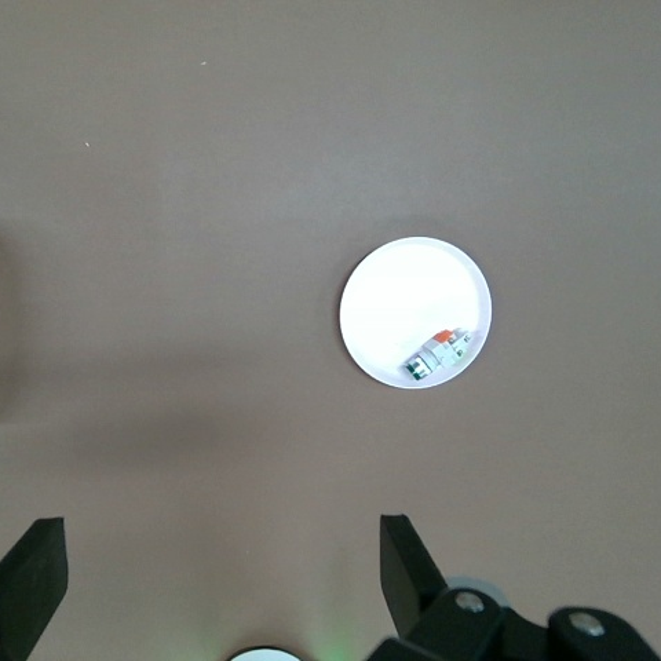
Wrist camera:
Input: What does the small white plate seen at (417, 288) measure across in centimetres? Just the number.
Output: 18.3
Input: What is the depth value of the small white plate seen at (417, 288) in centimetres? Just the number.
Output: 65.3
